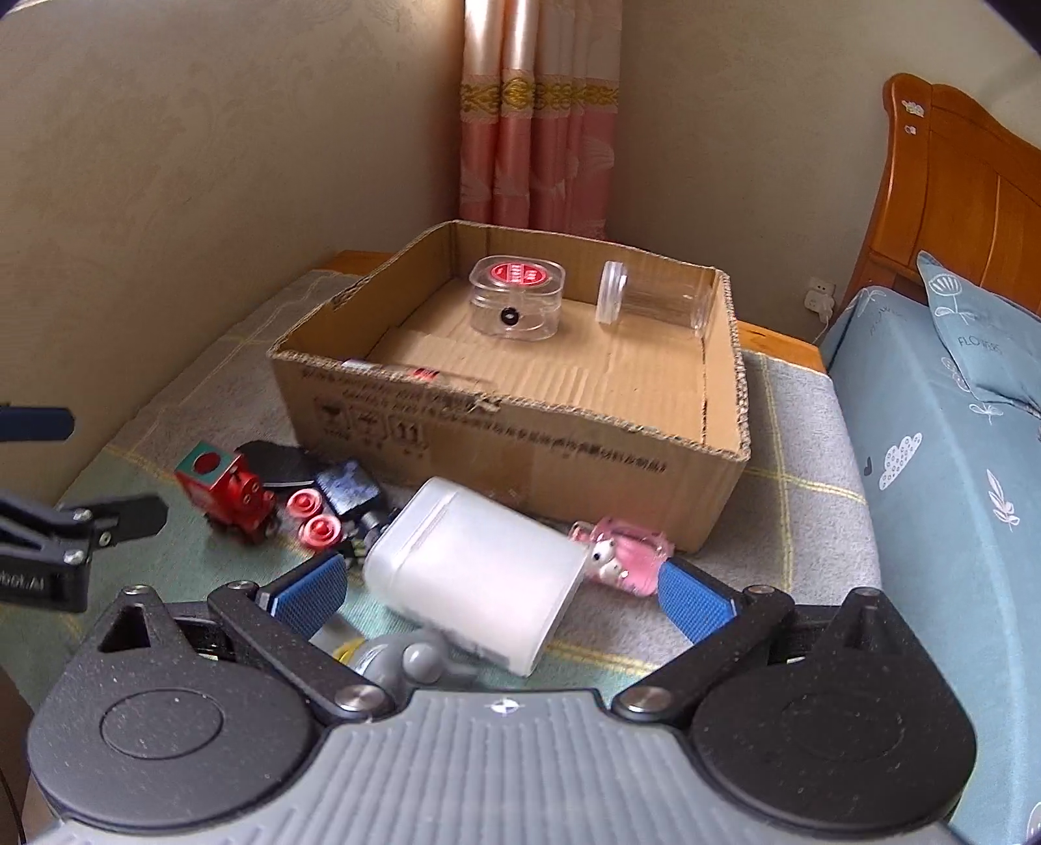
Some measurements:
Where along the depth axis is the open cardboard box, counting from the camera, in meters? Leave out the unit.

0.222

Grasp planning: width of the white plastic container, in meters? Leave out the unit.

0.083

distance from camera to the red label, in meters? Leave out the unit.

0.366

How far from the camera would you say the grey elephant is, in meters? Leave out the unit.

0.169

